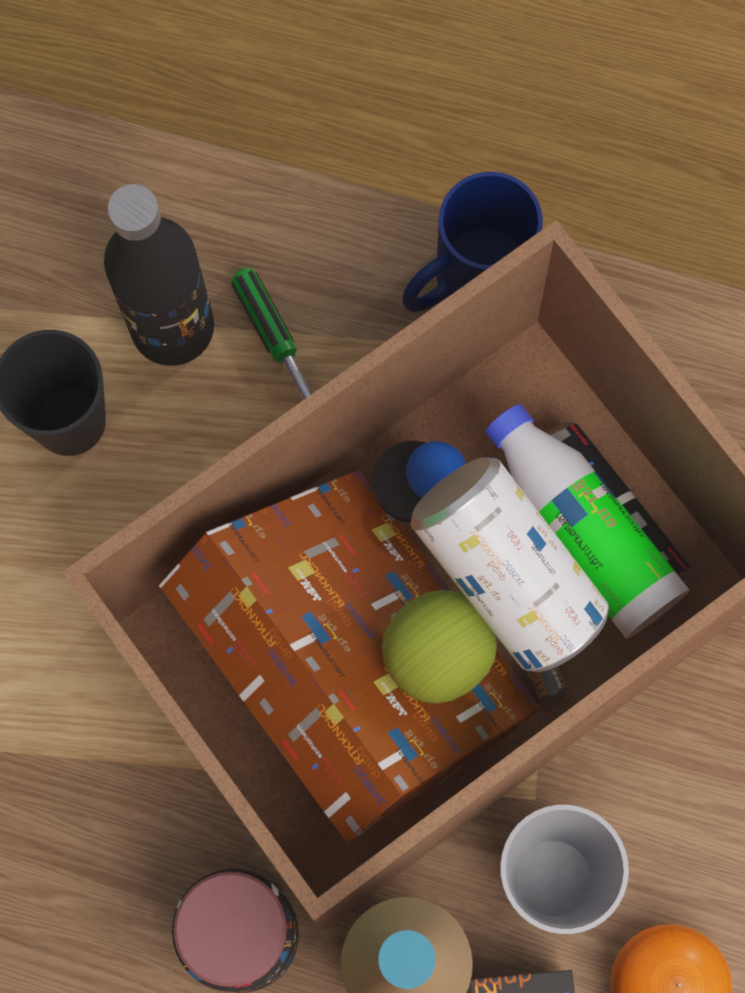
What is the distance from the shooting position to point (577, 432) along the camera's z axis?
1.456 metres

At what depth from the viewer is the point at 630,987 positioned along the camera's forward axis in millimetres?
1359

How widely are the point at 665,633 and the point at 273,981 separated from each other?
1.155 ft

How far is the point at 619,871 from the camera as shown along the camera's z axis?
4.411 ft

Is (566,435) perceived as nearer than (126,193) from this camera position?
No

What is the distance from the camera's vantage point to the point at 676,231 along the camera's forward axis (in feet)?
8.317

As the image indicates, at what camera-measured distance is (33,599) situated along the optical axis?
148.3cm

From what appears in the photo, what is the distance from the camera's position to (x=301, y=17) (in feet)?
8.544

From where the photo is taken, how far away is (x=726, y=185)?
100.30 inches

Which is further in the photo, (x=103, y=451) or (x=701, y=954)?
(x=103, y=451)

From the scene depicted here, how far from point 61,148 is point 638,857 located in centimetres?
64.9

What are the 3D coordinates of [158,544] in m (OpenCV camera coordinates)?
(-0.136, 0.030, 1.366)

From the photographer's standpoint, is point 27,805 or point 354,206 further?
point 354,206

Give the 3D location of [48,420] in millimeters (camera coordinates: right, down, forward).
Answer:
(-227, -53, 1508)

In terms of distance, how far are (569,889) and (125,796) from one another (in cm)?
30.4

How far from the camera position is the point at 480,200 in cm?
148.2

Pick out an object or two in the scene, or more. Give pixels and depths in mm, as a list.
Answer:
- bottle (156,279): 1367 mm
- cup (565,869): 1433 mm

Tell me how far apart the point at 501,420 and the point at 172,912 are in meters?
0.393
